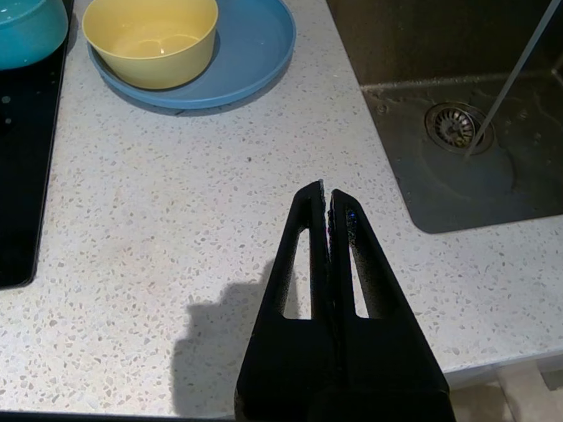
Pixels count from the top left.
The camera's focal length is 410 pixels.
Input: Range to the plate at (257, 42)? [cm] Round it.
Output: 41 cm
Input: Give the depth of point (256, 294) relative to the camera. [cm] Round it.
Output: 28 cm
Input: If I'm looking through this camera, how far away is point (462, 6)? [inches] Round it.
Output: 24 in
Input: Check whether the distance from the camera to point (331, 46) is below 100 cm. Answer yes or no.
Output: yes
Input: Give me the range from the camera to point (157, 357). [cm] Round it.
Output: 26 cm
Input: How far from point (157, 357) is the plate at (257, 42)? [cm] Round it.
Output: 31 cm
